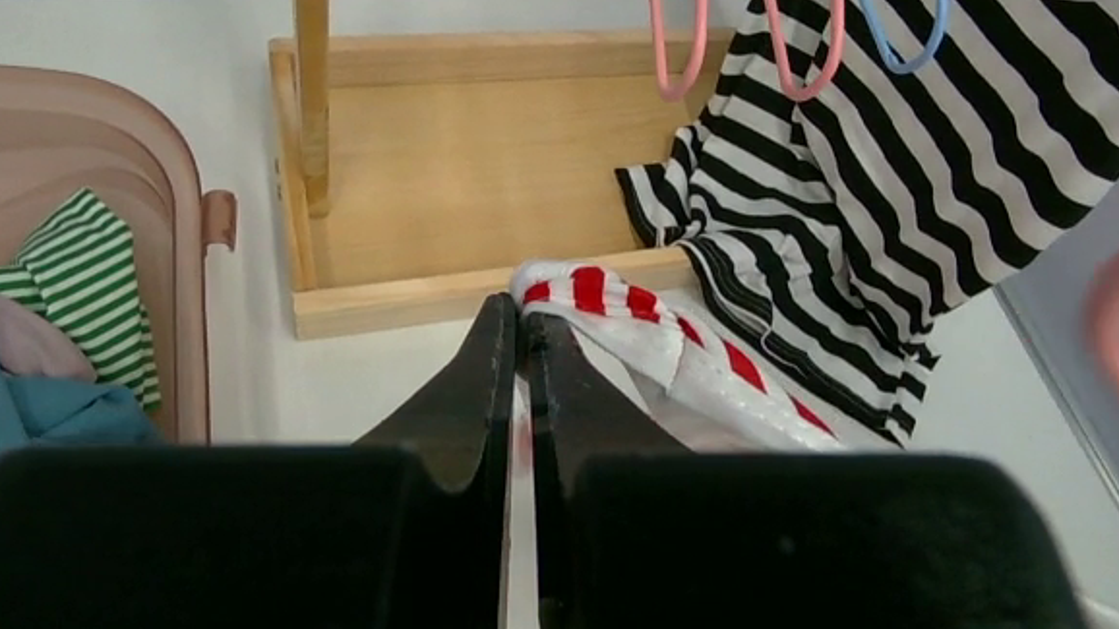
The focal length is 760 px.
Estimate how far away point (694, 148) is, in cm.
67.8
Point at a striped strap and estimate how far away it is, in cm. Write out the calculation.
Position in the image: (74, 268)
Endpoints: (56, 325), (122, 220)
Apparent span = √((122 − 56)² + (325 − 220)²) = 124 px
Real span ≈ 7.7 cm
Depth = focal length × real span ÷ apparent span = 760 × 7.7 ÷ 124 = 47.2 cm
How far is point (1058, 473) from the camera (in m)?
0.625
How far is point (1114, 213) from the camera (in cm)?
66.9
